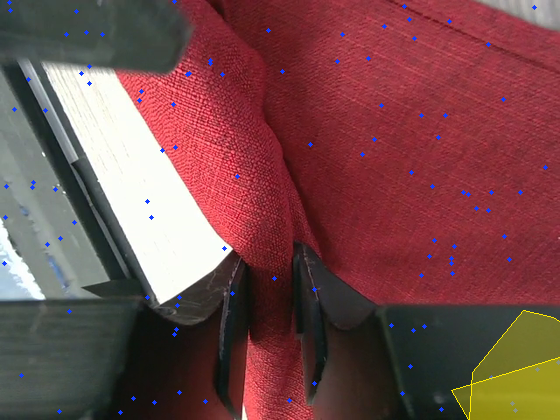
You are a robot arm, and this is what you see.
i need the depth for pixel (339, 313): 72 mm.
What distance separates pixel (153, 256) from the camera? 215 mm.
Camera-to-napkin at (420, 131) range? 116 mm.
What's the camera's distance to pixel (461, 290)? 130 mm.
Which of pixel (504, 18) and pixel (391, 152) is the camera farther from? Pixel (391, 152).
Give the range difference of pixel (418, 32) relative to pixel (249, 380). -25 mm.
